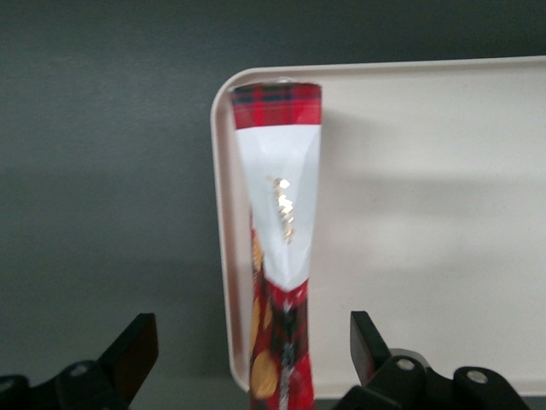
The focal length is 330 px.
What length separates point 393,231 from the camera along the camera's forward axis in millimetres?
260

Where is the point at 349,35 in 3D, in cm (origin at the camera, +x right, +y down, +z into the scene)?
(5.2, -12.2, 23.1)

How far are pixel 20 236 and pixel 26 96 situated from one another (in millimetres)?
110

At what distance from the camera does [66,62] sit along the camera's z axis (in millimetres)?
239

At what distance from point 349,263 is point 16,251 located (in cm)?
27.1

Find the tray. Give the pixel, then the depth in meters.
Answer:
[444, 213], 0.256 meters

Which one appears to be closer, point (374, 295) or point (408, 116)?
point (408, 116)

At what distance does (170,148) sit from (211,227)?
0.224ft

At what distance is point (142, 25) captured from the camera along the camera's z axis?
0.763ft

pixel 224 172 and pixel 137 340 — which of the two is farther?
pixel 224 172

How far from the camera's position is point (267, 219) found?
0.140 meters

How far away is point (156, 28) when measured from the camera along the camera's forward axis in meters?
0.233

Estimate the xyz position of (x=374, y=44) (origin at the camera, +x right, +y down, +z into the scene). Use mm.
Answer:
(70, -116, 232)

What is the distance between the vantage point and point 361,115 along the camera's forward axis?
242 mm

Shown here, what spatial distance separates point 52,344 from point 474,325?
0.362 meters

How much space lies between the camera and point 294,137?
0.434ft

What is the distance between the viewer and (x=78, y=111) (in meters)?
0.246

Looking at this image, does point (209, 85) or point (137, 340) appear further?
point (209, 85)
